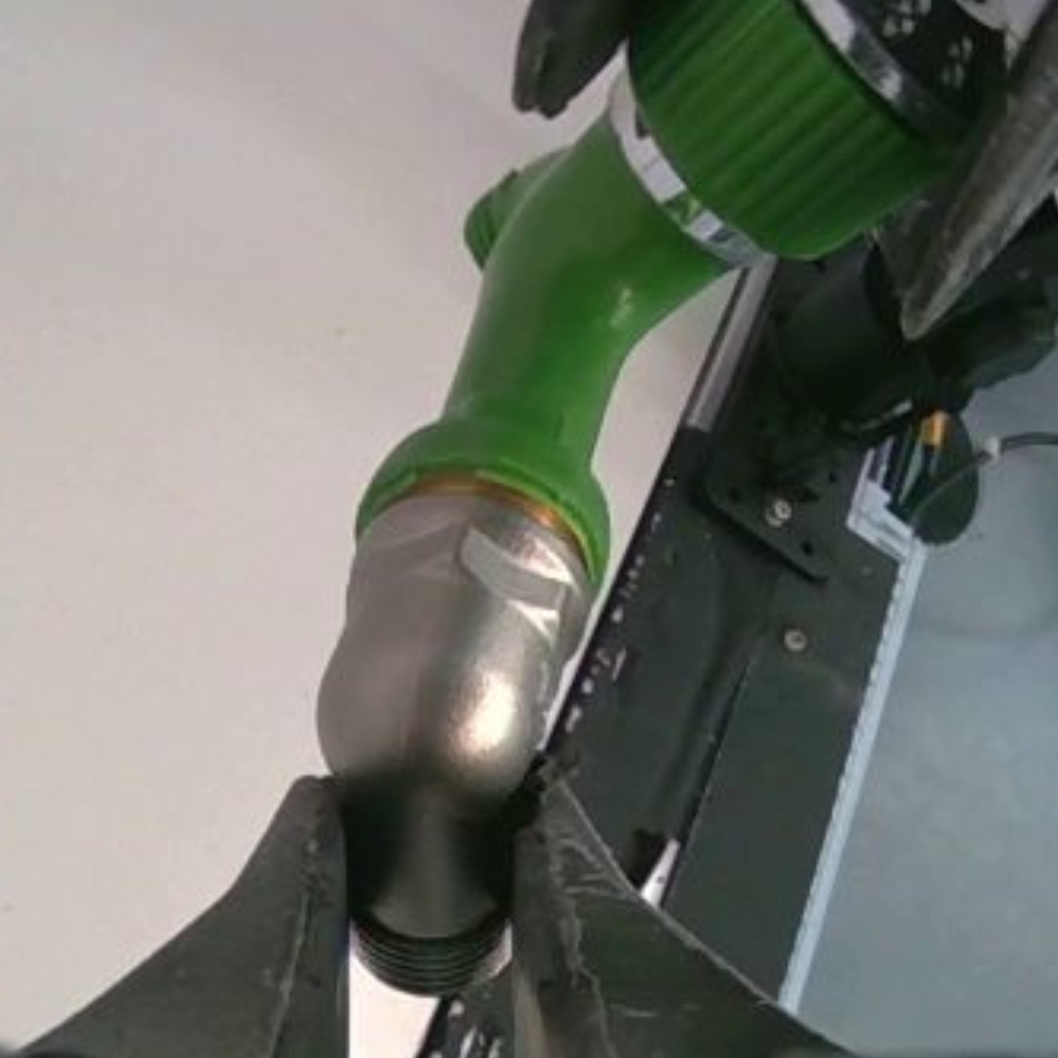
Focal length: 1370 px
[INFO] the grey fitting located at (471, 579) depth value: 13.6 centimetres
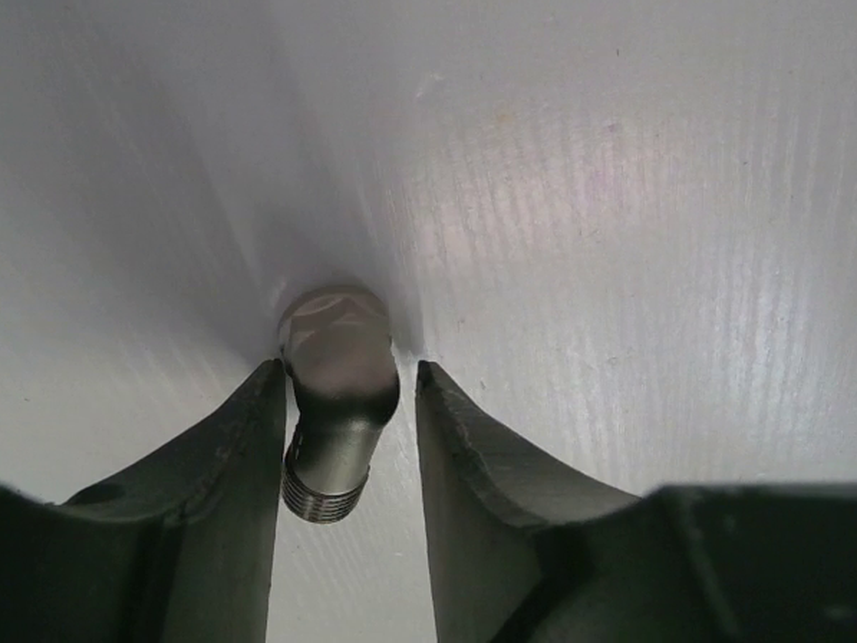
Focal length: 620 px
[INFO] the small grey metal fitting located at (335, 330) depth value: 13.0 centimetres
